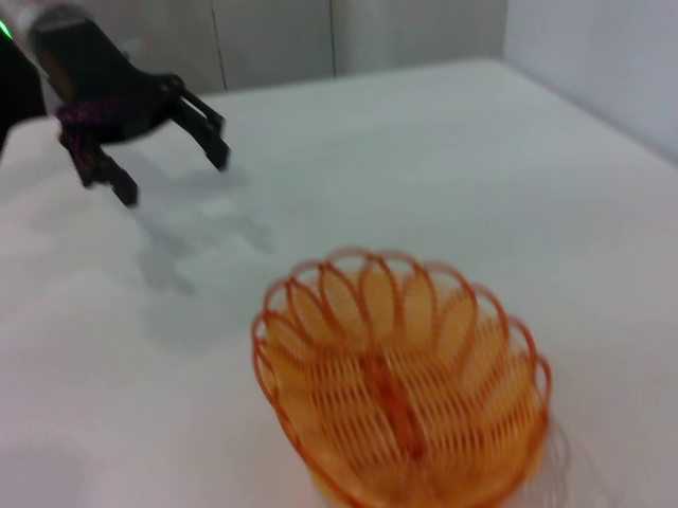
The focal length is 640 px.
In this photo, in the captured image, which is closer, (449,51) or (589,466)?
(589,466)

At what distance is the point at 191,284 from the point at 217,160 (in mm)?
92

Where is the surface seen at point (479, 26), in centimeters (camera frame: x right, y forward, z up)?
(23.1, 112.4, 39.8)

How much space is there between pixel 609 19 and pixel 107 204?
1.738ft

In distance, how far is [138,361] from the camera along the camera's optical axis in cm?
40.1

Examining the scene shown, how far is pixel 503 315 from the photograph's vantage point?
41.4 centimetres

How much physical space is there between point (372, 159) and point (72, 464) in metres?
0.397

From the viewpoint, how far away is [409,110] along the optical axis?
2.413ft

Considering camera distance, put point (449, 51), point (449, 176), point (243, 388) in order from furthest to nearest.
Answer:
point (449, 51)
point (449, 176)
point (243, 388)

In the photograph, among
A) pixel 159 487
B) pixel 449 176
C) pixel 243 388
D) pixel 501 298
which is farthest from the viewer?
pixel 449 176

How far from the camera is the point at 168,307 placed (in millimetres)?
444

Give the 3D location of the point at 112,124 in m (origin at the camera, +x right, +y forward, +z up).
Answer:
(-0.148, 0.411, 0.084)

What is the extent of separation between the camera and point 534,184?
587mm

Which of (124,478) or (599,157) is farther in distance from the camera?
(599,157)

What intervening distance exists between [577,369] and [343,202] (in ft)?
0.823

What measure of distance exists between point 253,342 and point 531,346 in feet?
0.567

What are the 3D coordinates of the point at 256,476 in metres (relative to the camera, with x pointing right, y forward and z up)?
(-0.046, 0.330, -0.113)

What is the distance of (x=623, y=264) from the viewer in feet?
1.580

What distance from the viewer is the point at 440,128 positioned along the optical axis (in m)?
0.694

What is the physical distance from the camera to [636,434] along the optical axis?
1.149ft

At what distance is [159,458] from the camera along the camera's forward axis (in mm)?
341

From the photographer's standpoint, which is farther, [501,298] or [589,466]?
[501,298]

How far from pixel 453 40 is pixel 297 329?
3.230 feet
